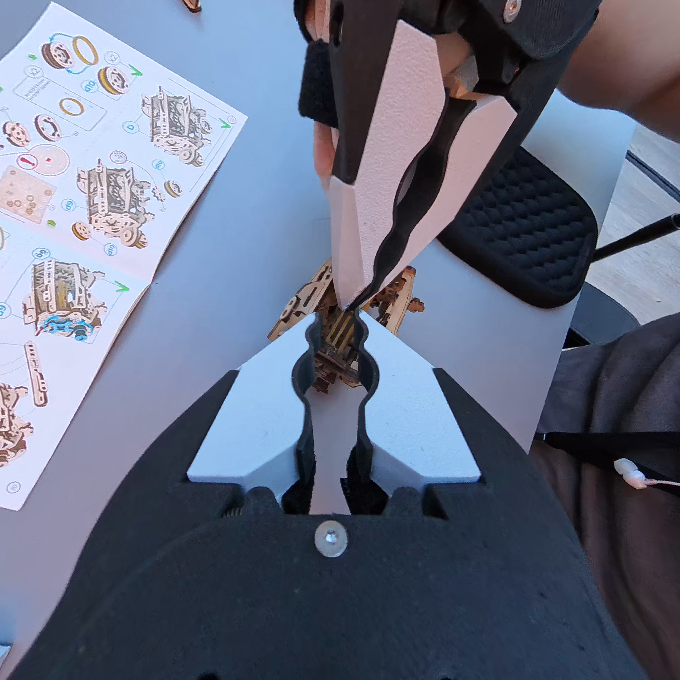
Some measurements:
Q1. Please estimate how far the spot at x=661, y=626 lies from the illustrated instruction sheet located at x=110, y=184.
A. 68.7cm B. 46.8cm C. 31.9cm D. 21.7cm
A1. B

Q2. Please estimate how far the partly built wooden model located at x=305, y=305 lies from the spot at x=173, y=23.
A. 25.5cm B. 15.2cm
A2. A

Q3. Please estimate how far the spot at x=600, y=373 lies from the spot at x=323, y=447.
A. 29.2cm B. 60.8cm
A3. A

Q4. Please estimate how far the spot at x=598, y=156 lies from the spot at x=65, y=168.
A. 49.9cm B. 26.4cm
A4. A

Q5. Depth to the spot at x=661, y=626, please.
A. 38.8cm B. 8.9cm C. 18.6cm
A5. C

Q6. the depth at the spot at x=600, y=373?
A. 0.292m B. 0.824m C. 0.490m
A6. A

